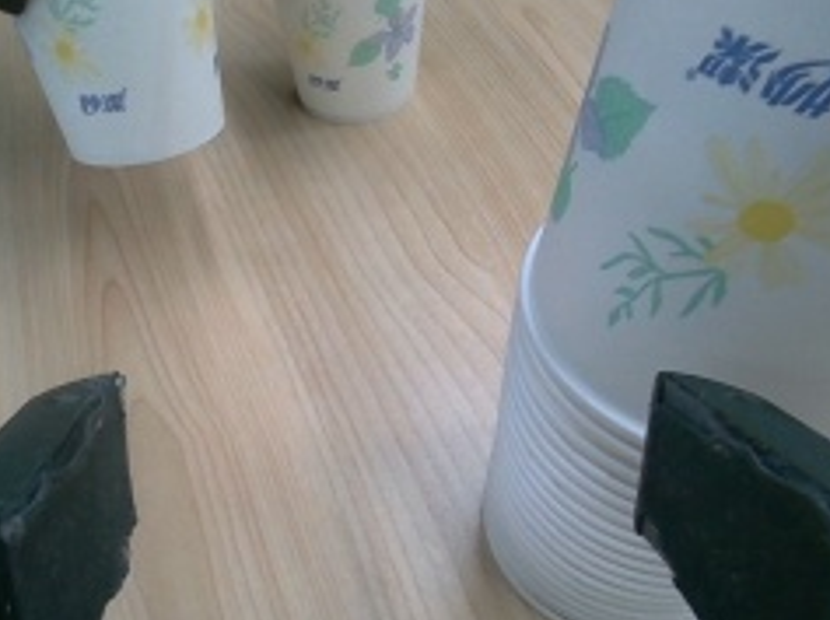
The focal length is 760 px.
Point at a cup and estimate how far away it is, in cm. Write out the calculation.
Location: (117, 22)
Opposite edges: (33, 63), (215, 63)
Size in the image = 215 − 33 = 182 px
Real size ≈ 5.4 cm
Depth = focal length × real size ÷ size in the image = 760 × 5.4 ÷ 182 = 22.5 cm
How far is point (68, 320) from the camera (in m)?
0.28
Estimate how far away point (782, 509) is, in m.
0.07
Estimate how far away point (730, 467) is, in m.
0.08
